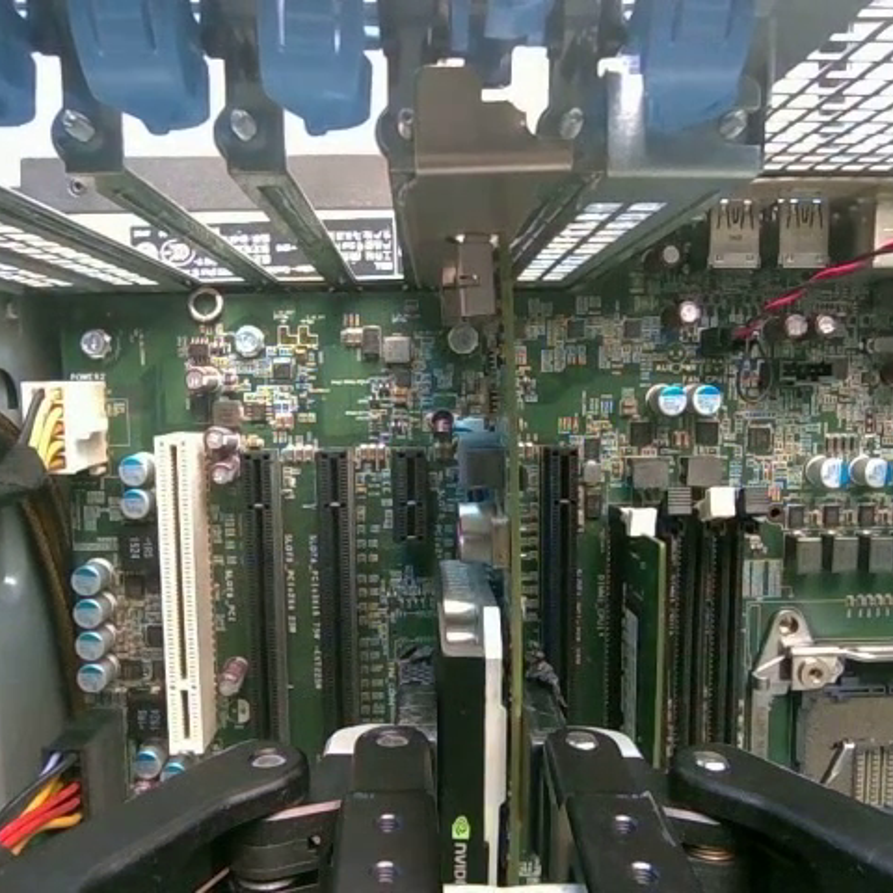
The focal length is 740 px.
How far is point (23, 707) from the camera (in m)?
0.190
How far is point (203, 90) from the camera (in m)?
0.084
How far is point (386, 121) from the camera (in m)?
0.091
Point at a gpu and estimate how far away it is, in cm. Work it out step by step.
Pixel: (473, 689)
Edge pixels: (438, 722), (507, 721)
Apparent size = √((507 − 438)² + (722 − 721)²) = 69 px
True size ≈ 1.2 cm
Depth = focal length × true size / apparent size = 740 × 1.2 / 69 = 12.9 cm
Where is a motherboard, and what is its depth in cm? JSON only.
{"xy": [346, 384], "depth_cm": 20.2}
